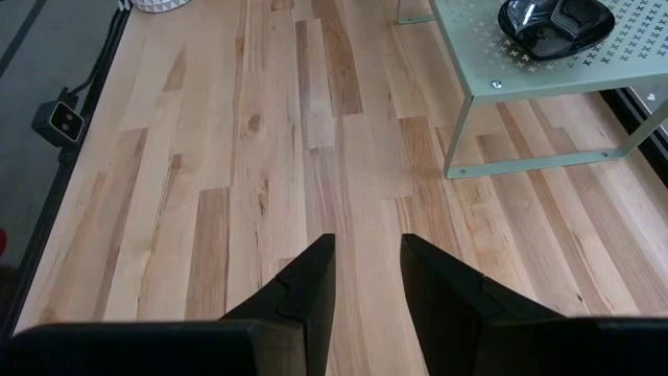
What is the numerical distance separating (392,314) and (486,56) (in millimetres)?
258

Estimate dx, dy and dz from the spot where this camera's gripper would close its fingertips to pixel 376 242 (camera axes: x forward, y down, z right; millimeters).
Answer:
(259, 41, 28)

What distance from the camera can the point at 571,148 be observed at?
410 millimetres

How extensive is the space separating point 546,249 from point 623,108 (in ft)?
0.757

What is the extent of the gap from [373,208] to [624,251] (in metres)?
0.261

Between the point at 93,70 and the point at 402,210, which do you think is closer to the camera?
the point at 402,210

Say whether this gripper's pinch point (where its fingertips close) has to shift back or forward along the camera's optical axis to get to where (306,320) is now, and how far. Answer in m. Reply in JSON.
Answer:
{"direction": "back", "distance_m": 0.050}

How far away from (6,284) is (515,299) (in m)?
0.505

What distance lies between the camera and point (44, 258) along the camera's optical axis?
386mm

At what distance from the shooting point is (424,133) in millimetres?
438

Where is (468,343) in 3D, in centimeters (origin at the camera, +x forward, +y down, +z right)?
(6.3, 2.9, 2.4)

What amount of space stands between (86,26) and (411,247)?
73.2 centimetres

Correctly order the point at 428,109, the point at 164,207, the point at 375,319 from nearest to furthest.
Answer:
1. the point at 375,319
2. the point at 164,207
3. the point at 428,109

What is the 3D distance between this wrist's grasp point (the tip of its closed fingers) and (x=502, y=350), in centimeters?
6.0

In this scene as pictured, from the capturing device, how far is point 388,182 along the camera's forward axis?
0.405m

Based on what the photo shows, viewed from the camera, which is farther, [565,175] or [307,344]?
[565,175]

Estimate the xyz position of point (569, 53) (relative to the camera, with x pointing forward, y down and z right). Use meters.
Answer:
(0.282, -0.113, 0.192)

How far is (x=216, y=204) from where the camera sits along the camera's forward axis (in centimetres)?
40.6

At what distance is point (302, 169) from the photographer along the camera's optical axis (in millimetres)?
423

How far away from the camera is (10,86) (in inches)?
17.05

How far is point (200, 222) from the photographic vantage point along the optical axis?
39.5 cm

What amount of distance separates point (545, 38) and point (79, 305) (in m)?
0.522

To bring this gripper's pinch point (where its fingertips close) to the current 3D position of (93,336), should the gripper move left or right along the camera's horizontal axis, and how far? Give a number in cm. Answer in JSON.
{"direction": "left", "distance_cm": 3.6}

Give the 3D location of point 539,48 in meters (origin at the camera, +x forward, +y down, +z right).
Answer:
(0.286, -0.119, 0.169)

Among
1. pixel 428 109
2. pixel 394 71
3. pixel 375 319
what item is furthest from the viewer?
pixel 394 71

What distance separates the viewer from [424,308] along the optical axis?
0.083m

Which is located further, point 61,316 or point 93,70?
point 93,70
